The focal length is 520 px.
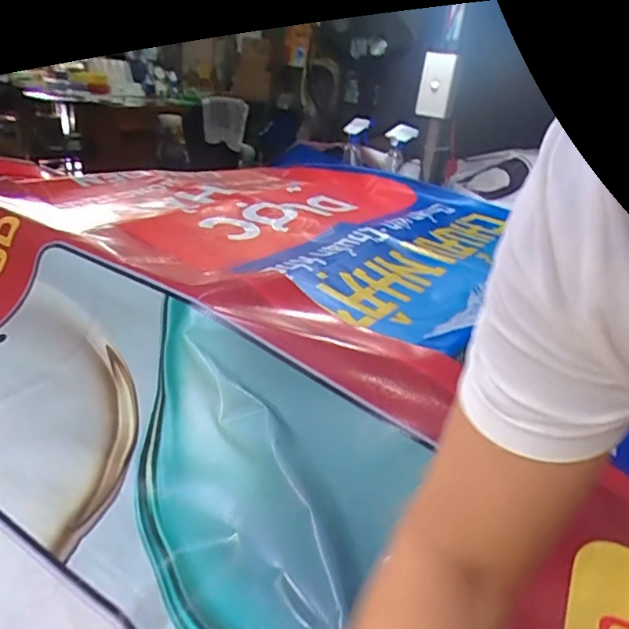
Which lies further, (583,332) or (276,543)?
(276,543)

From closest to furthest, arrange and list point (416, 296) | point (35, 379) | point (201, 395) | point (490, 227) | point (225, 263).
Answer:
point (201, 395)
point (35, 379)
point (416, 296)
point (225, 263)
point (490, 227)

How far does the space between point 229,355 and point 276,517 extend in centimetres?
17.5

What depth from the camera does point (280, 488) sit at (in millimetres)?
473

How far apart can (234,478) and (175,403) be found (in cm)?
10.6

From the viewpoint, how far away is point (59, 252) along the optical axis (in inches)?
26.28

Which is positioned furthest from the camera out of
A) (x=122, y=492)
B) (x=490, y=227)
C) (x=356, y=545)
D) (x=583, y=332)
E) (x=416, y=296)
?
(x=490, y=227)

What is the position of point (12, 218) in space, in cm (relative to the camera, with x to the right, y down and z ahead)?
(-43.5, -13.8, 74.5)

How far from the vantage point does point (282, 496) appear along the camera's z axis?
18.42 inches

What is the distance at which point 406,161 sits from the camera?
4.081 feet

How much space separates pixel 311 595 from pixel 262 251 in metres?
0.55

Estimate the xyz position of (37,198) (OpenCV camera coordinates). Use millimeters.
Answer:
(-449, -187, 838)

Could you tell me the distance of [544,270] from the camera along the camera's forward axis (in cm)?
21.2

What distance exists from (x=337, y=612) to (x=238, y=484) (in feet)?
0.47

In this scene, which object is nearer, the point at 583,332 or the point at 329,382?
the point at 583,332

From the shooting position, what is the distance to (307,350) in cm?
56.1

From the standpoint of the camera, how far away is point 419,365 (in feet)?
1.82

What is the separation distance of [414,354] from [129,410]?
314 millimetres

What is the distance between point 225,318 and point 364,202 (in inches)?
26.77

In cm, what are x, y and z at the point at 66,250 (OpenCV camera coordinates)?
(-31.6, -8.1, 65.9)

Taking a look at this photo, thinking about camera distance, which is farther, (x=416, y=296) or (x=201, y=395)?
(x=416, y=296)

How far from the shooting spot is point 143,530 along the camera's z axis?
446 millimetres

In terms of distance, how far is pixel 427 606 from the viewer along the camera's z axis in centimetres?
26.7
